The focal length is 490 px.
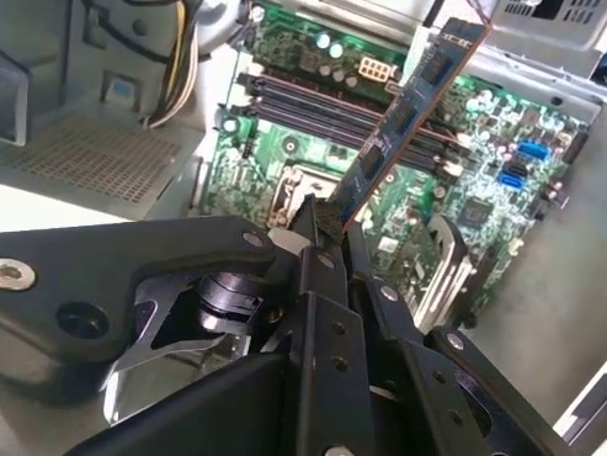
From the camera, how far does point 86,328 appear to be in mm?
69

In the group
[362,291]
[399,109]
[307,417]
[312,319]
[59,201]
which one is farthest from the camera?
[59,201]

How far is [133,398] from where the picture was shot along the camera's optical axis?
0.302 meters

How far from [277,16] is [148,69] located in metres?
0.095

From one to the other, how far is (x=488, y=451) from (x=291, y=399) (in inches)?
1.28

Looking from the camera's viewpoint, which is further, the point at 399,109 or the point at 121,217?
the point at 121,217

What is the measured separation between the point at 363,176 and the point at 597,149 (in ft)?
0.820

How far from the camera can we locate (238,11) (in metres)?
0.317

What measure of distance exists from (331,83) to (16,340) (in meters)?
0.287

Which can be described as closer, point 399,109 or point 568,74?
point 399,109

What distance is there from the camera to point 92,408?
0.067 metres

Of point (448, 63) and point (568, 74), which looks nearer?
point (448, 63)

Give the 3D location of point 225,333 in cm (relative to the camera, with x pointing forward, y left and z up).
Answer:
(10.8, 1.7, -2.3)

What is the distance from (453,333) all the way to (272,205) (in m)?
0.256

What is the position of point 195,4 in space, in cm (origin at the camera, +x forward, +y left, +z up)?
(30.5, 6.6, 13.7)

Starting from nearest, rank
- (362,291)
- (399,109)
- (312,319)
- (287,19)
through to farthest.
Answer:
(312,319) → (362,291) → (399,109) → (287,19)

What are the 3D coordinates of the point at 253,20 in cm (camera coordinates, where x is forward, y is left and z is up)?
(30.9, 3.1, 12.9)

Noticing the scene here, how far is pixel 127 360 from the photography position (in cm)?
8.7

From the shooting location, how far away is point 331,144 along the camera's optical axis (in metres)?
0.345

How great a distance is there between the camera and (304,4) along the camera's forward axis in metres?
0.314

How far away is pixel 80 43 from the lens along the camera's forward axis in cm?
32.6

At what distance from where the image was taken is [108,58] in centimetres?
33.1

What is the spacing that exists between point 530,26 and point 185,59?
0.674 feet
